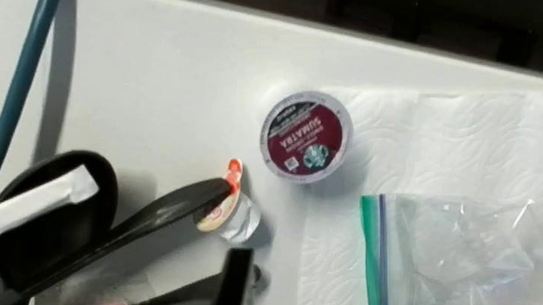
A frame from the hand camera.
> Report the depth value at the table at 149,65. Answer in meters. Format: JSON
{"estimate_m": 0.294}
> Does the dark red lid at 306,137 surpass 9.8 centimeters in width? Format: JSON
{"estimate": false}
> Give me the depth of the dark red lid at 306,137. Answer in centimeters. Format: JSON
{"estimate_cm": 29.4}
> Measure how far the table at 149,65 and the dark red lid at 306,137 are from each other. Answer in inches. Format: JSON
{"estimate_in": 3.6}
